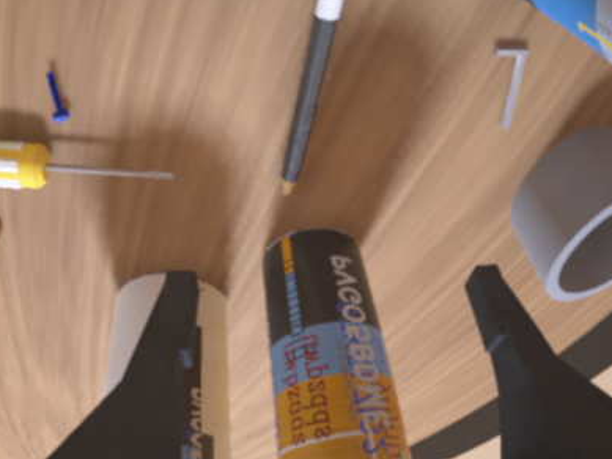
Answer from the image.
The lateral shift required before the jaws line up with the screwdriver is 11.5 cm to the left.
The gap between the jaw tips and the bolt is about 12.5 cm.
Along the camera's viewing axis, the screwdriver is 15.9 cm out.
